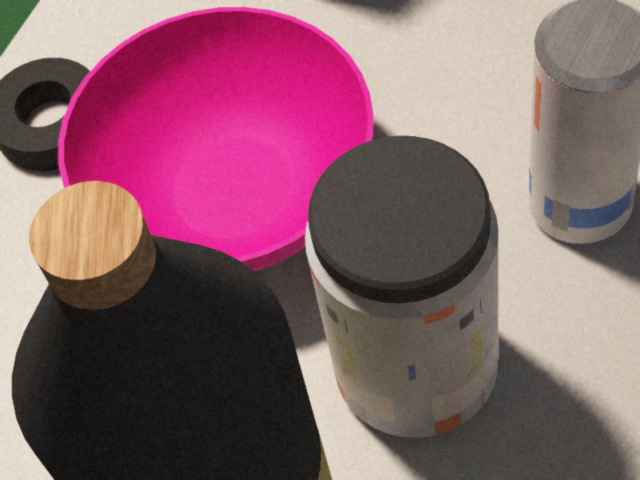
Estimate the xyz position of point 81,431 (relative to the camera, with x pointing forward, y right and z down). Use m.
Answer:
(0.384, -0.068, 0.054)

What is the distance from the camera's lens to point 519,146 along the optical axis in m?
0.72

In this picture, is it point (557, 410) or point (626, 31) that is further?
point (557, 410)

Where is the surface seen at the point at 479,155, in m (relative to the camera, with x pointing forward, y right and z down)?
(0.723, 0.085, -0.045)

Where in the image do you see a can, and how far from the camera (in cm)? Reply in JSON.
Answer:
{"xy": [585, 120], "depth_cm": 59.5}

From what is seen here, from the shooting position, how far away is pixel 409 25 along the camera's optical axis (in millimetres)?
775

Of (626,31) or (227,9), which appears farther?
(227,9)

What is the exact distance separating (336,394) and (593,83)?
19.7cm

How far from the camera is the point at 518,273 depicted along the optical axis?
26.90 inches

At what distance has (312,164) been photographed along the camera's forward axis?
0.72 metres

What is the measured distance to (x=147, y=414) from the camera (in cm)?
37.7

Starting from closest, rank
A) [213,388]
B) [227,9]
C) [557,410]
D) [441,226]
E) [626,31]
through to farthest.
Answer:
[213,388] < [441,226] < [626,31] < [557,410] < [227,9]

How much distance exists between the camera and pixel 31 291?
2.329 ft

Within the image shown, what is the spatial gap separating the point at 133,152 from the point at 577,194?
24.1 cm

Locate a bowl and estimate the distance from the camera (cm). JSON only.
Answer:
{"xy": [219, 127], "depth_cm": 74.5}

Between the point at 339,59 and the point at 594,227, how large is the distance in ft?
0.51

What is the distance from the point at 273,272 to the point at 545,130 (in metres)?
0.17

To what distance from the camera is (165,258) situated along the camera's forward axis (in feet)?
1.22

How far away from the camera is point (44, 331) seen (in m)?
0.38
